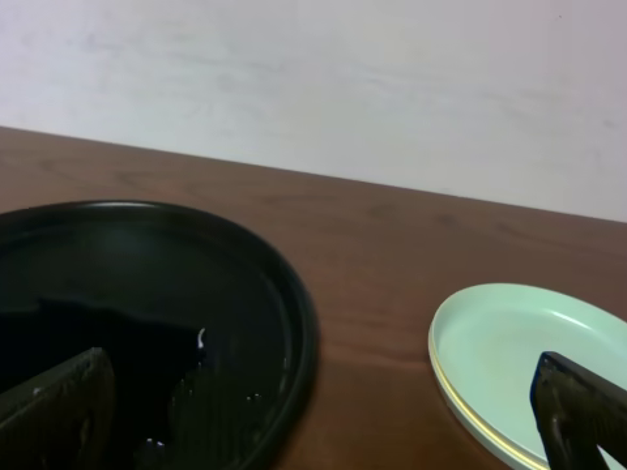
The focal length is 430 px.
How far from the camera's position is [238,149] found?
0.621 m

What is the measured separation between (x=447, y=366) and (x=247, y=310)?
0.536 ft

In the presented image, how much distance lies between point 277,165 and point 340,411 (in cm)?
41.4

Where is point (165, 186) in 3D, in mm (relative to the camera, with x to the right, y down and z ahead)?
(-189, -63, 543)

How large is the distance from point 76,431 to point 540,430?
98 millimetres

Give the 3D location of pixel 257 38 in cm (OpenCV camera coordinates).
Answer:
(-7.1, -25.0, 53.7)

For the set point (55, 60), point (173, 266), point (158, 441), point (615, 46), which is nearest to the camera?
point (158, 441)

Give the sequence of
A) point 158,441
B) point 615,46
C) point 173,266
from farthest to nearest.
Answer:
point 615,46 > point 173,266 > point 158,441

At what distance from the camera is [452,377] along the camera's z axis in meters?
0.308

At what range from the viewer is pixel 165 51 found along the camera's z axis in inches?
22.18

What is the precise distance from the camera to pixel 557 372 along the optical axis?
0.091 metres

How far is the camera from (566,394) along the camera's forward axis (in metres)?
0.087

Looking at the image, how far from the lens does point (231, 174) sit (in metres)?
0.593

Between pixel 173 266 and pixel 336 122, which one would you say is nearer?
pixel 173 266

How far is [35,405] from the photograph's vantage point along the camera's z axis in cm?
6.5

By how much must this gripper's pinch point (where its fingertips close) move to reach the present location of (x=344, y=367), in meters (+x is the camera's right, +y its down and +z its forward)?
(0.022, 0.065, 0.222)

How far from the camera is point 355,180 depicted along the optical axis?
0.619 meters

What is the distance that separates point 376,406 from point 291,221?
0.839 feet

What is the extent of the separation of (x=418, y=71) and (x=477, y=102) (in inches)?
3.42

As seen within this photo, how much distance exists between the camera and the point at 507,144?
1.847 ft

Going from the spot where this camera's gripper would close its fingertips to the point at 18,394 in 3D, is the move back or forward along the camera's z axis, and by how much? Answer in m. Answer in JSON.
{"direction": "back", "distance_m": 0.028}

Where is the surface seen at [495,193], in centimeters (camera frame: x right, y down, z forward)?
(26.0, -5.9, 60.1)

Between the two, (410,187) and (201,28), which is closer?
(201,28)

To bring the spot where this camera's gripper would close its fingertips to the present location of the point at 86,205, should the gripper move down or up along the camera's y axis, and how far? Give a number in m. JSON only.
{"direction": "up", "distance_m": 0.065}

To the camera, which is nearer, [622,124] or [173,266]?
[173,266]

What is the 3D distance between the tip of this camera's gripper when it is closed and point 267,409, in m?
0.199

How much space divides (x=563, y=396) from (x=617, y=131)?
58.3 cm
